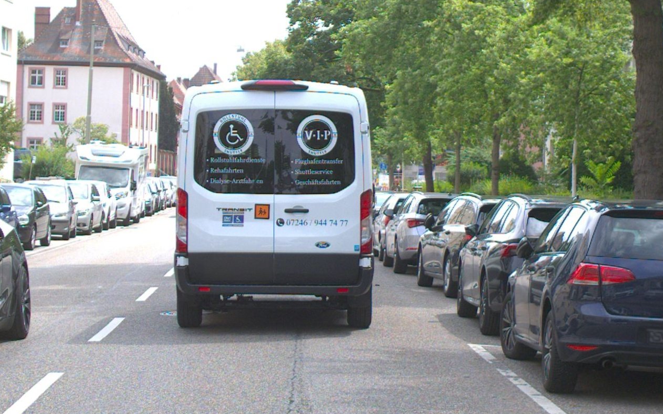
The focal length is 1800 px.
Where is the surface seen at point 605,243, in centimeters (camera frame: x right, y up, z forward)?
(195, -26, 1288)

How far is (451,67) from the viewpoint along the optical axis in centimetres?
5899

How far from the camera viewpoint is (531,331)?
15.6 meters

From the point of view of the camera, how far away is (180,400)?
12.6 meters

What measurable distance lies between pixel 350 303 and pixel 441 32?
4141cm

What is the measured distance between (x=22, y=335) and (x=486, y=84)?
38.1 metres

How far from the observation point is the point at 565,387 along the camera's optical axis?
43.3 ft

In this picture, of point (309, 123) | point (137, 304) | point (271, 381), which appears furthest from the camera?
point (137, 304)

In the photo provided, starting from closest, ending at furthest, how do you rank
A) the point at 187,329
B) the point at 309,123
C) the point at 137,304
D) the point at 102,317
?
the point at 309,123 < the point at 187,329 < the point at 102,317 < the point at 137,304

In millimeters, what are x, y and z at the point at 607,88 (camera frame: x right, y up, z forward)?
(6629, 2843, 43508)

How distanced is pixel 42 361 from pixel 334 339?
10.8 feet

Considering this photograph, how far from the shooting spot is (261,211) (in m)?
17.2

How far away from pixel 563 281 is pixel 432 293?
11.9 meters

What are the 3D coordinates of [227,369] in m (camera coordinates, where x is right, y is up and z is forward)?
(-0.84, -1.30, 14.62)

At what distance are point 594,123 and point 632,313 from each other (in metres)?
31.0

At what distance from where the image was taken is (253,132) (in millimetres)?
17111

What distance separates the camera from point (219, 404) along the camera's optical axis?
12.4 m

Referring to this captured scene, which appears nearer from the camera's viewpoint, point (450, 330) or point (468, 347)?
point (468, 347)

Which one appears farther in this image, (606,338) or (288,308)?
(288,308)

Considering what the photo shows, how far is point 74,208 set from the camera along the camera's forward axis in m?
47.0

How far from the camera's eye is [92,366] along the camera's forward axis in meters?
14.7

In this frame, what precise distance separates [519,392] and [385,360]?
2235mm

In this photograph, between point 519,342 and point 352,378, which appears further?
point 519,342
